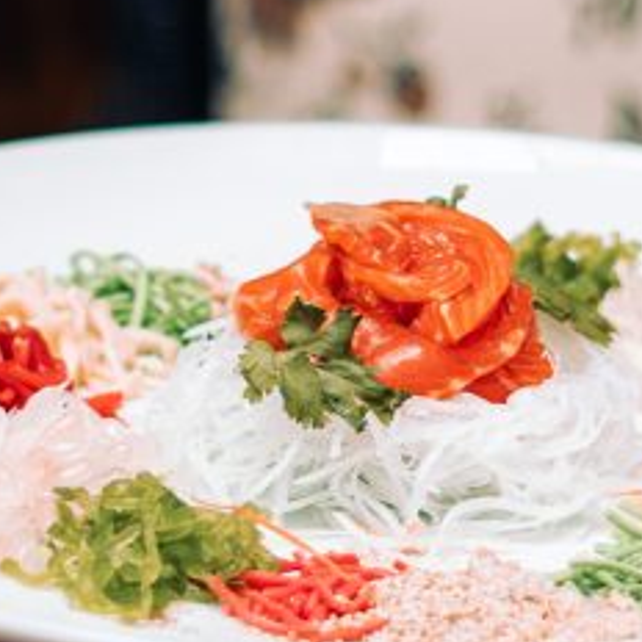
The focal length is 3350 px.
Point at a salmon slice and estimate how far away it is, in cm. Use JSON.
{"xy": [422, 258], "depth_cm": 88.6}
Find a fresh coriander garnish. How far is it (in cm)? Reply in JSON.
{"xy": [316, 369], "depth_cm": 87.4}
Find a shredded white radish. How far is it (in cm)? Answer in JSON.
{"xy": [410, 455], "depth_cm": 89.0}
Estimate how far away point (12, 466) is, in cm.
83.1
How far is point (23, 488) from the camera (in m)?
0.821
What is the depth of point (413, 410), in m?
0.903
